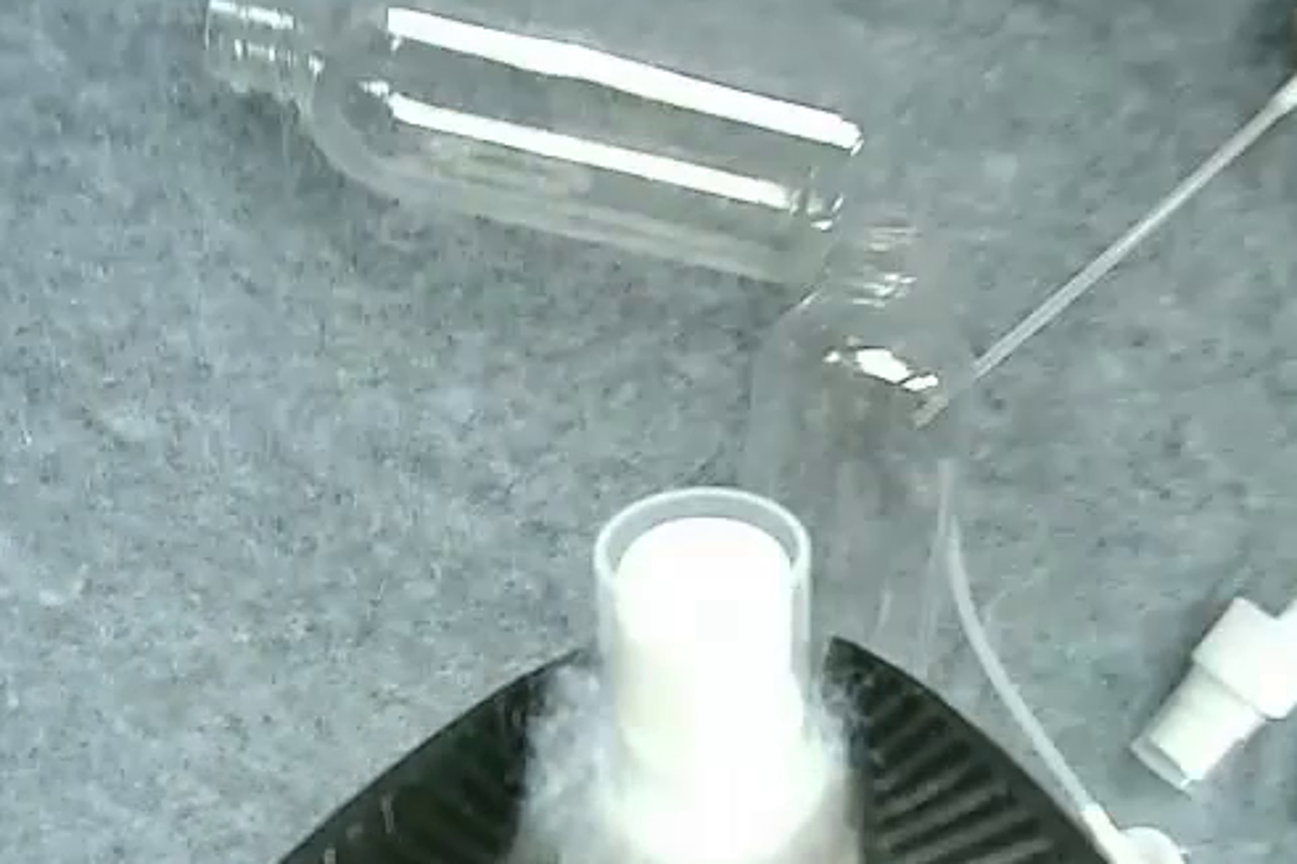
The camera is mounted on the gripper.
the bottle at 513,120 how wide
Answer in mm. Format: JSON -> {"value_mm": 36}
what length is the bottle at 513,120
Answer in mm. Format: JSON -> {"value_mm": 122}
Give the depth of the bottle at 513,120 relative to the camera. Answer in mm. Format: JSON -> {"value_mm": 227}
